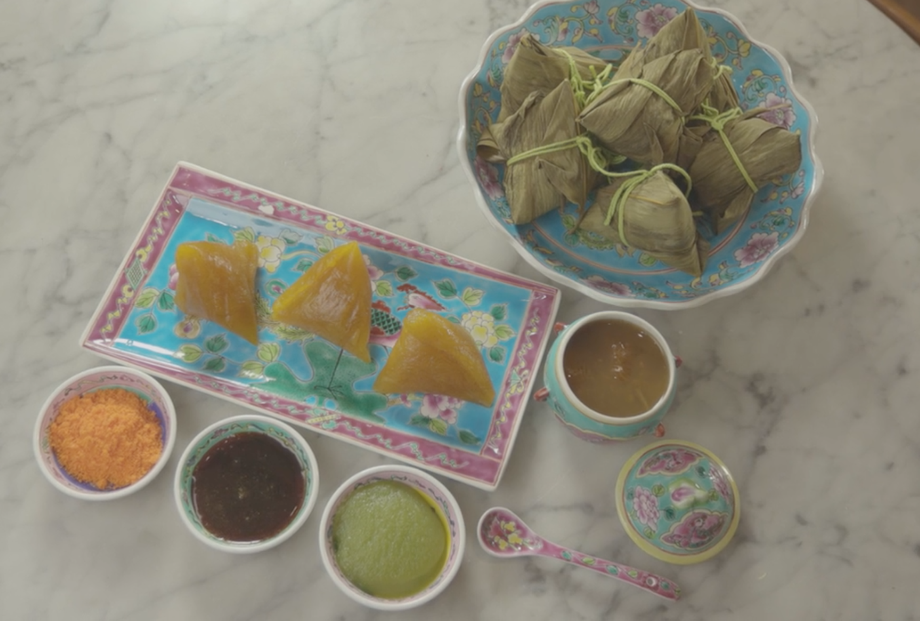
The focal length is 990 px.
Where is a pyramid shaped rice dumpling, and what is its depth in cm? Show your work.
Position in the image: (332, 301)
Edges: (325, 254), (339, 346)
Apparent span = sqrt((339 - 325)^2 + (346 - 254)^2) = 93 px
Physical span: about 5.8 cm
Depth = focal length * physical span / apparent span = 990 * 5.8 / 93 = 61.7 cm
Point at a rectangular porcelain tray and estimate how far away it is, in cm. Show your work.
Position in the image: (308, 358)
Edges: (124, 266), (529, 391)
Apparent span = sqrt((529 - 124)^2 + (391 - 266)^2) = 424 px
Physical span: about 27.1 cm
Depth = focal length * physical span / apparent span = 990 * 27.1 / 424 = 63.3 cm
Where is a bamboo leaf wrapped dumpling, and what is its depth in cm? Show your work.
Position in the image: (544, 167)
Edges: (536, 217), (542, 94)
Apparent span = sqrt((542 - 536)^2 + (217 - 94)^2) = 123 px
Physical span: about 7.5 cm
Depth = focal length * physical span / apparent span = 990 * 7.5 / 123 = 60.4 cm
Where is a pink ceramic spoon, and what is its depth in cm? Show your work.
Position in the image: (530, 544)
Edges: (478, 525), (679, 593)
Apparent span = sqrt((679 - 478)^2 + (593 - 525)^2) = 212 px
Physical span: about 12.9 cm
Depth = focal length * physical span / apparent span = 990 * 12.9 / 212 = 60.2 cm
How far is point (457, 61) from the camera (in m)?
0.705
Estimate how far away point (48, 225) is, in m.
0.669
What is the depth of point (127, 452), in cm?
60.0
